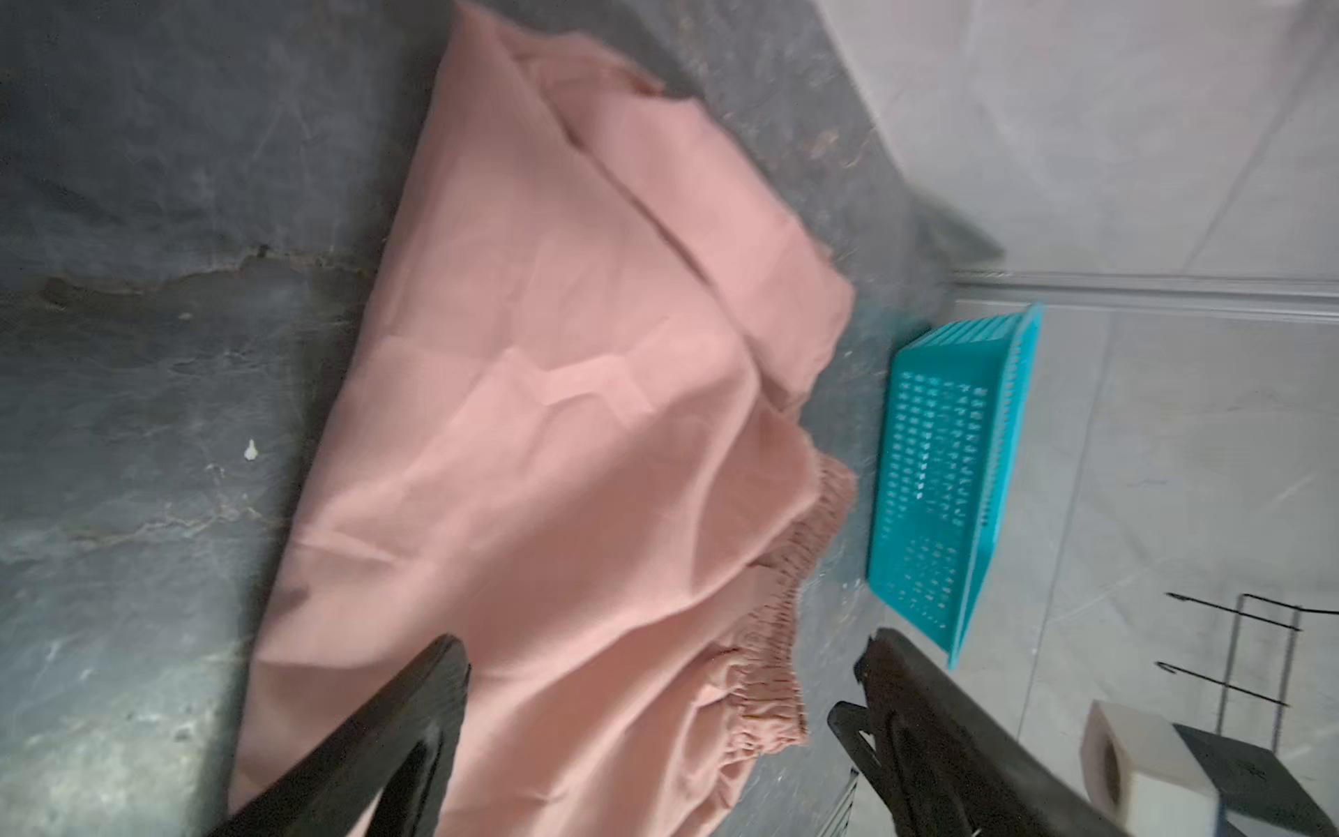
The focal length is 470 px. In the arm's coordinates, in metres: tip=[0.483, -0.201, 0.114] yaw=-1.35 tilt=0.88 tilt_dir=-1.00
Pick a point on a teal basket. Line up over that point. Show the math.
Teal basket: at (964, 370)
Spot straight below the gripper: (485, 552)
Offset right in the picture ≈ 0.431 m
Offset up in the picture ≈ 0.009 m
Picture right, in the arm's axes = (cos(yaw), sin(yaw)) = (cos(-1.35), sin(-1.35)) = (0.219, -0.976)
Picture up, in the arm's axes = (-sin(yaw), cos(yaw)) = (0.976, 0.219)
Move = offset right * picture right + offset up * picture up = 0.431 * (0.219, -0.976) + 0.009 * (0.976, 0.219) = (0.103, -0.419) m
New position = tip + move = (0.483, -0.201) + (0.103, -0.419) = (0.586, -0.620) m
Distance to move = sqrt(0.103^2 + (-0.419)^2) = 0.431 m
Lined up before the move (within 0.02 m)? 0.431 >= 0.02, so no
